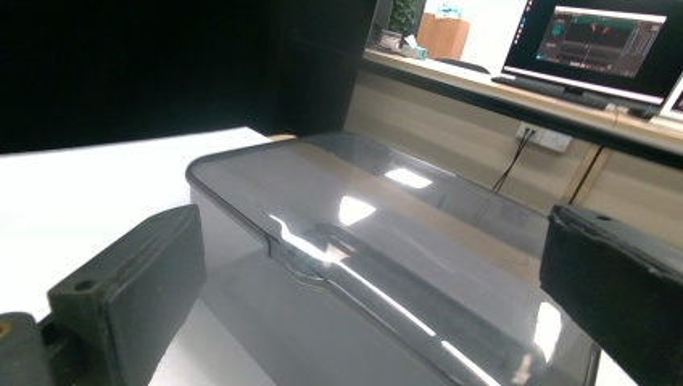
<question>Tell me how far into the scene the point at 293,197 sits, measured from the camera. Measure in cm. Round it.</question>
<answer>About 21 cm.</answer>
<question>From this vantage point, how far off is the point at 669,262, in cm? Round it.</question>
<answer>About 6 cm.</answer>
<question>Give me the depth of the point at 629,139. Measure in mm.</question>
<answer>About 836 mm.</answer>
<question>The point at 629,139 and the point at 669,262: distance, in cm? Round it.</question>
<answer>About 101 cm.</answer>
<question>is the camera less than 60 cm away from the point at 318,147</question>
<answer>Yes.</answer>
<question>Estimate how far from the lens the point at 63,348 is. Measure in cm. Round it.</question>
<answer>About 5 cm.</answer>
